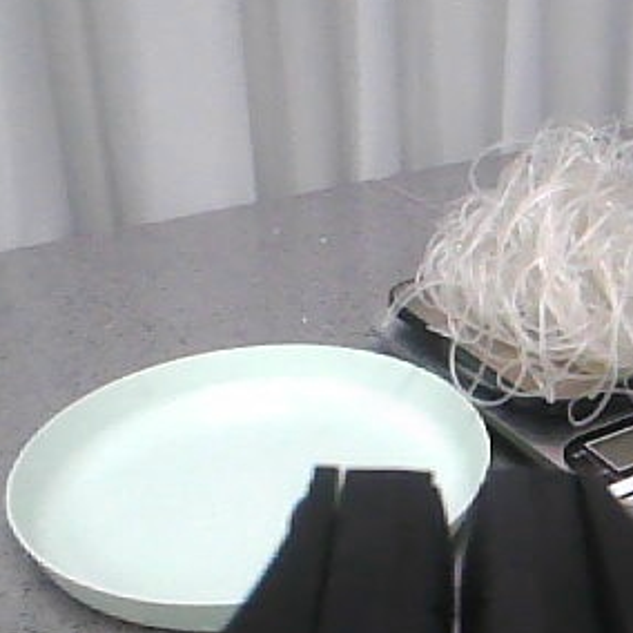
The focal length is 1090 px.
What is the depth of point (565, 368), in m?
0.446
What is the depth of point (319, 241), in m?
0.715
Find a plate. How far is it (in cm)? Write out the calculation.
Location: (152, 498)
Endpoints: (39, 562), (443, 379)
Size in pixels = √((443 - 39)² + (562 - 379)²) = 444 px
Physical size ≈ 17.9 cm
Distance = focal length · physical size / size in pixels = 1090 · 17.9 / 444 = 43.9 cm
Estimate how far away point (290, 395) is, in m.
0.506
